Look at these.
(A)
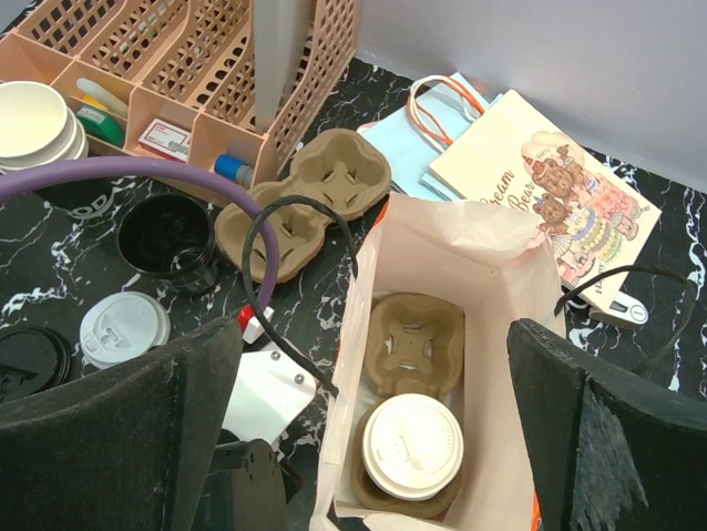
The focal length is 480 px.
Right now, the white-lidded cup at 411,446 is 0.298m from the gripper tips.
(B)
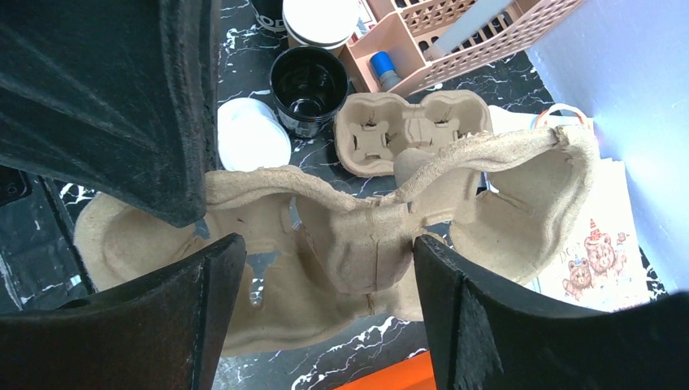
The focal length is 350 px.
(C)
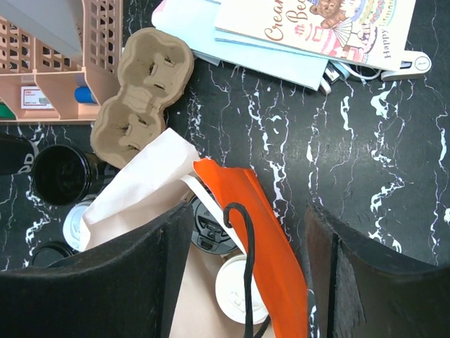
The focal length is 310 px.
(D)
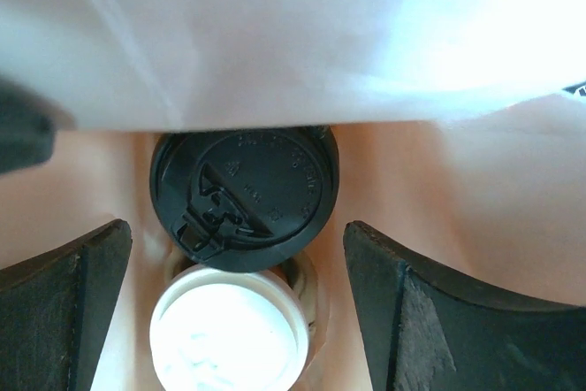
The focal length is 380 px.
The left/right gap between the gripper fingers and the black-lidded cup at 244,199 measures 0.004m to the right.
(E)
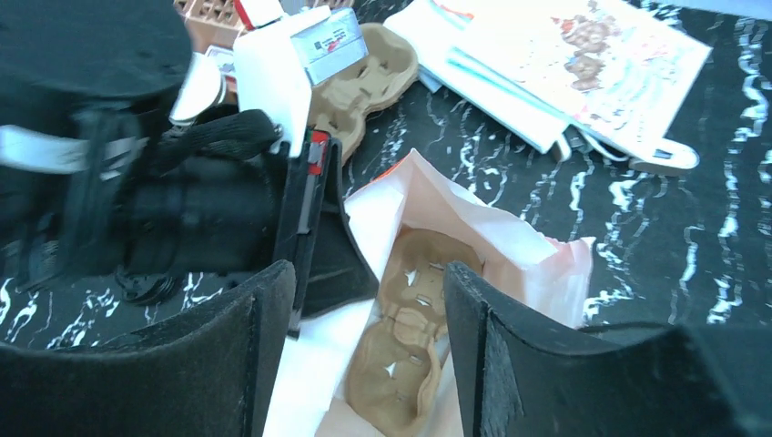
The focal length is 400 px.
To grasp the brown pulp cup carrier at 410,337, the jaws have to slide right.
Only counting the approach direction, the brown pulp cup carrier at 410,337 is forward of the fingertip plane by 0.108m.
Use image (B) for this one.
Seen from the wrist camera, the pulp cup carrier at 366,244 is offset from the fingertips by 0.016m to the right.
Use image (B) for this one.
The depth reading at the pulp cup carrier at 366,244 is 0.137m.
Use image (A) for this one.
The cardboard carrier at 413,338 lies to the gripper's right.
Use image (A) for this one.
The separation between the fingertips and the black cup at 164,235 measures 0.441m.
